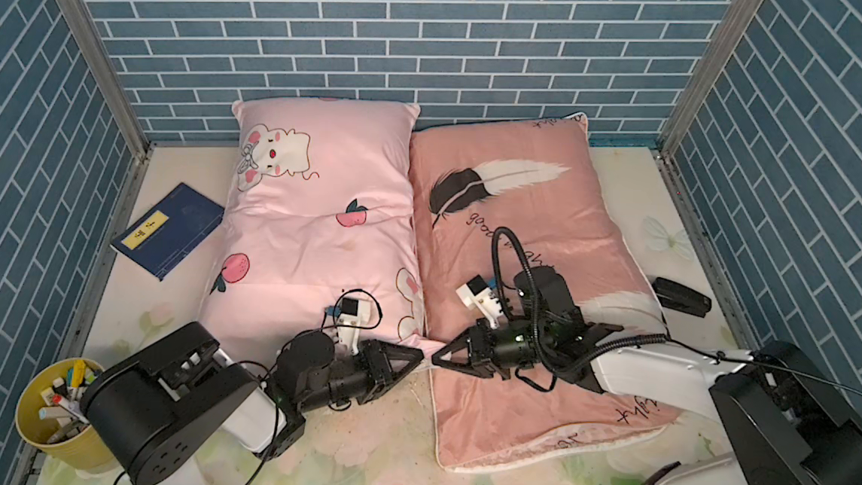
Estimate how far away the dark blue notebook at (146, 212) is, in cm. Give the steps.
Edges: (111, 242), (181, 181)
Real size ≈ 17.5 cm
Apparent size = √((181 − 111)² + (242 − 181)²) = 93 px
Focal length ≈ 550 px
Distance = focal length × real size / apparent size = 550 × 17.5 / 93 = 103.5 cm
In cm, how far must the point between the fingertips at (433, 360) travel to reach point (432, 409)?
9.1
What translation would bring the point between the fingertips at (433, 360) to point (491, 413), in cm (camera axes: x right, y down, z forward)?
9.1, 8.6, 1.7
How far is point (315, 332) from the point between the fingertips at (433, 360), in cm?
20.9
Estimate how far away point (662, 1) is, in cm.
100.7
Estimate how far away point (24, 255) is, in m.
0.868
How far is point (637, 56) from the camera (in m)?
1.100
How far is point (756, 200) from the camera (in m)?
0.986
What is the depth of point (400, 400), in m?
0.881
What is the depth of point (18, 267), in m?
0.855
